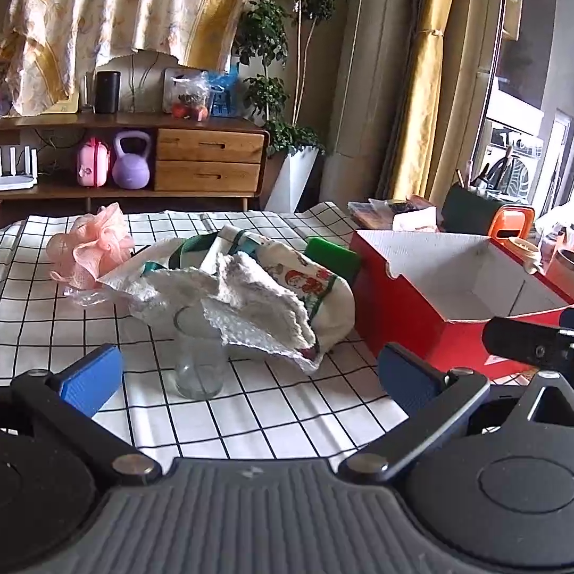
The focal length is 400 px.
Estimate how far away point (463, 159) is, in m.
1.74
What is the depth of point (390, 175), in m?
1.84
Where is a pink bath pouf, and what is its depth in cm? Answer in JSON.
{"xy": [96, 242], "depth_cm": 45.9}
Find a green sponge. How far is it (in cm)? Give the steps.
Location: (331, 253)
Edges: (307, 238), (358, 272)
Span in pixels = sqrt((358 - 307)**2 + (272 - 238)**2) = 61 px
Actual span ~ 7.6 cm
Depth = focal length * actual span / span in pixels = 400 * 7.6 / 61 = 49.8 cm
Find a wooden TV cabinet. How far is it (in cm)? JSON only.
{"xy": [206, 161], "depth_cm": 178.5}
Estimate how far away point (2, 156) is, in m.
1.59
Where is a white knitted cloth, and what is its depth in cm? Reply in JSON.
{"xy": [255, 291], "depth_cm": 32.5}
